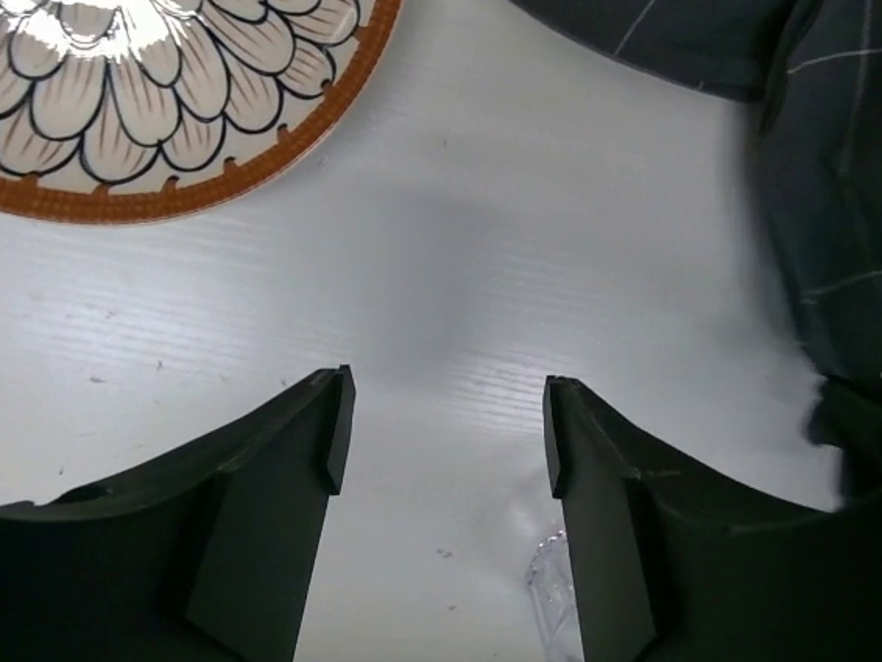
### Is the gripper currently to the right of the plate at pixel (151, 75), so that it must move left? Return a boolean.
true

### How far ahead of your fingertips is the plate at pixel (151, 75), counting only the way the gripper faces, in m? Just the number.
0.115

